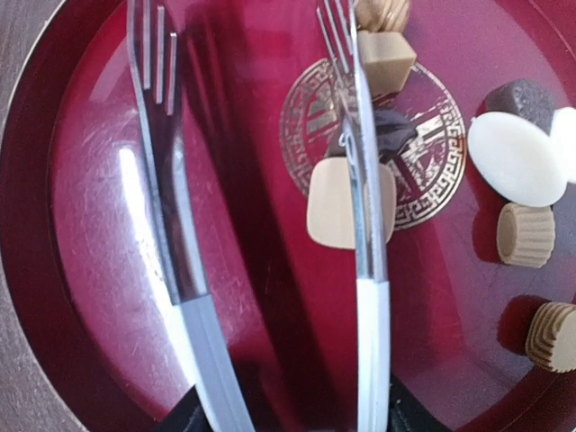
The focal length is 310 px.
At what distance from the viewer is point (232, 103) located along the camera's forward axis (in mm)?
105

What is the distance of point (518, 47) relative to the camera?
10.5 centimetres

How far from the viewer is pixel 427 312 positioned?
9.7 cm

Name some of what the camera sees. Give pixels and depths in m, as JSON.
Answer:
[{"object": "tan chocolate", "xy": [328, 207], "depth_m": 0.089}]

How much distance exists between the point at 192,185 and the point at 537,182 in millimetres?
118

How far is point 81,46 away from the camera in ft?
0.346

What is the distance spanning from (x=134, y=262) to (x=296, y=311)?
6.1cm

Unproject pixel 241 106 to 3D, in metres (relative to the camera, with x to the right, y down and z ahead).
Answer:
(-0.018, -0.039, 0.105)

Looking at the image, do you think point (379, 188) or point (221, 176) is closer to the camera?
point (379, 188)

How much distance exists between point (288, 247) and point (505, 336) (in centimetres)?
9.5

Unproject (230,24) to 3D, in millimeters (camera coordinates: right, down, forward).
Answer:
(-26, -79, 109)

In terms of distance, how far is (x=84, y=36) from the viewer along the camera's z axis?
105 mm

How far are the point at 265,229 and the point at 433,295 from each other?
6.3 cm

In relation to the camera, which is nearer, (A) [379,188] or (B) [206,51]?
(A) [379,188]

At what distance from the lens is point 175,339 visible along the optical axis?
9.8 cm

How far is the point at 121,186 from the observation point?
0.104m

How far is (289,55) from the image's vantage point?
10.6 cm
